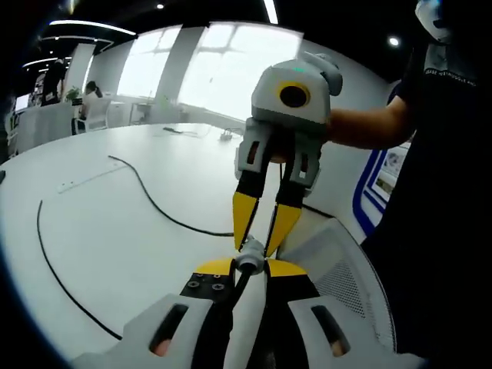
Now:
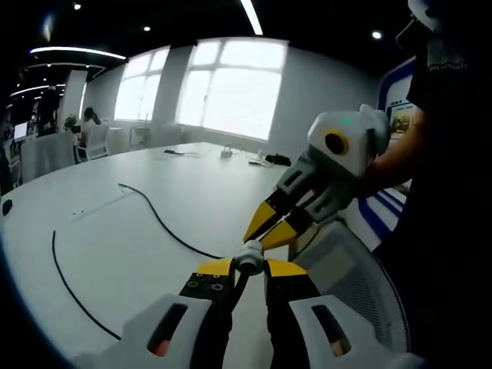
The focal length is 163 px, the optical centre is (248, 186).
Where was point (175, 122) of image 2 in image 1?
[178, 101]
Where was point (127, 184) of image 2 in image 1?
[119, 158]
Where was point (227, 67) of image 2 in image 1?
[238, 51]
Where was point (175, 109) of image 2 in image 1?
[180, 89]
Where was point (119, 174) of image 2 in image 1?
[113, 147]
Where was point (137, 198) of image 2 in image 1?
[128, 172]
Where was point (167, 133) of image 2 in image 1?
[168, 111]
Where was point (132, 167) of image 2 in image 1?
[128, 142]
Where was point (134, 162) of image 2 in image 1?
[131, 137]
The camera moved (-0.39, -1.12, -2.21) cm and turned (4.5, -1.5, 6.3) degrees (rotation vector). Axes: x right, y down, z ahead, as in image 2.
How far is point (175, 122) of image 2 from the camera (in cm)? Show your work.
In image 1: (178, 101)
Lens distortion: too large to triangulate
Depth ≈ 269.5 cm
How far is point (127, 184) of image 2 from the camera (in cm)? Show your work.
In image 1: (119, 158)
Lens distortion: too large to triangulate
Depth ≈ 55.0 cm
